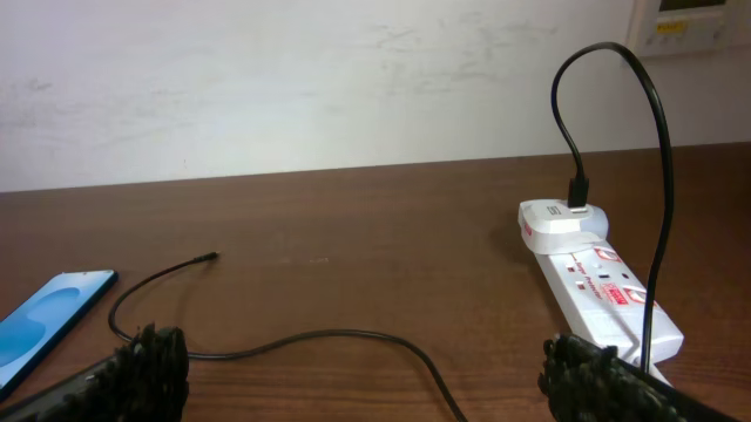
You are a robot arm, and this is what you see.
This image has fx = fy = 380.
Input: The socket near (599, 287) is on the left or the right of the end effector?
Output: right
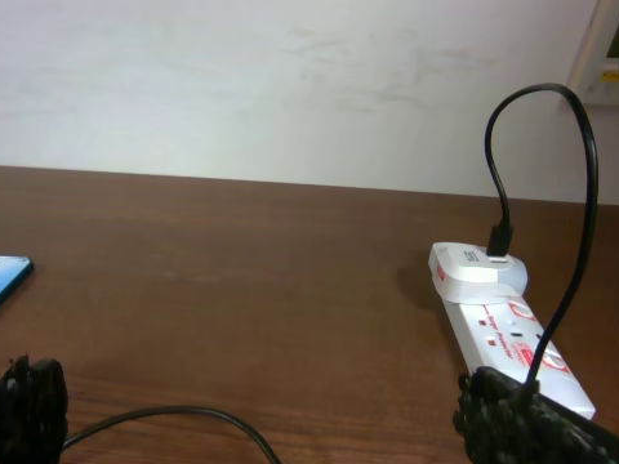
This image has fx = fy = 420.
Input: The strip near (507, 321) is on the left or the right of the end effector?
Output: right
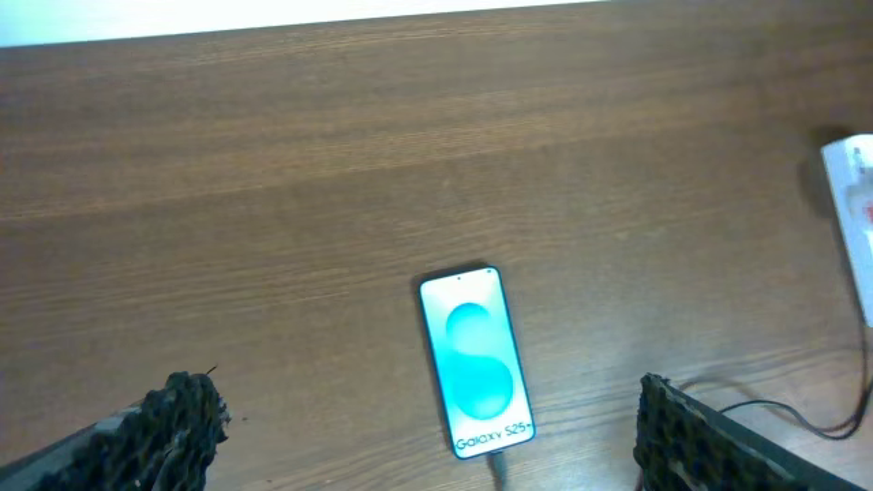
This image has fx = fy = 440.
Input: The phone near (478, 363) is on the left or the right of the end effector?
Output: right
